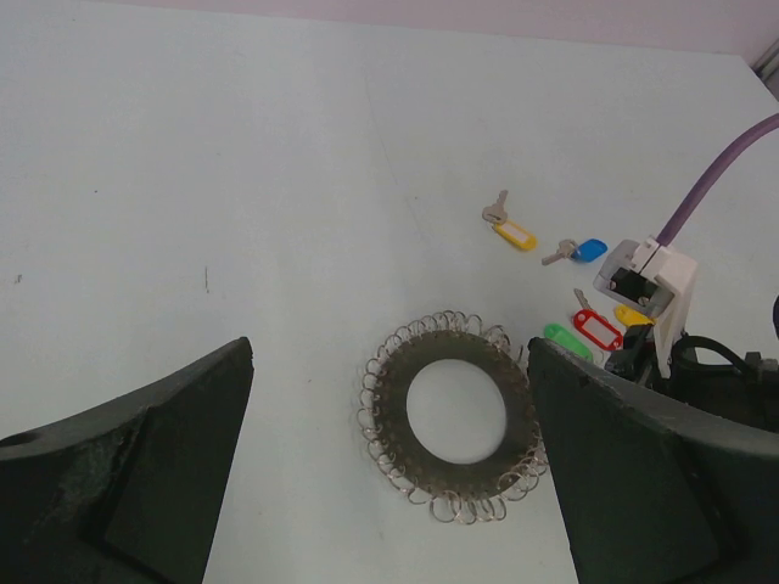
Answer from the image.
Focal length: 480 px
**Question:** To get the yellow tag at pixel 509,230 closer to the gripper, should someone slide it left or right in the camera image?
**Answer:** left

**Question:** Reading the photo row by row from the top, which of the yellow tag at pixel 509,230 or the red-tagged key at pixel 588,321 would you reach first?
**Answer:** the yellow tag

**Question:** If the gripper pulled the red-tagged key at pixel 588,321 sideways toward itself, which way would the red-tagged key at pixel 588,321 slide, left or right, from the camera's view?
**Answer:** left

